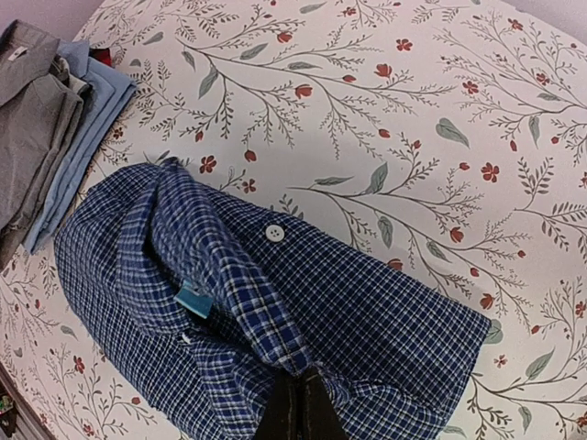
closest between pixel (x=41, y=237) and pixel (x=163, y=63): pixel (x=41, y=237)
camera proximity pixel (x=350, y=27) vs pixel (x=512, y=193): pixel (x=512, y=193)
pixel (x=557, y=115) z distance from camera (mm): 209
pixel (x=95, y=179) z-depth (mm): 285
pixel (x=91, y=182) distance to camera (mm): 286
point-to-point distance pixel (x=41, y=237)–pixel (x=350, y=27) (mm): 384
estimated 3D distance, pixel (x=163, y=63) to pixel (x=91, y=182) (mm): 154
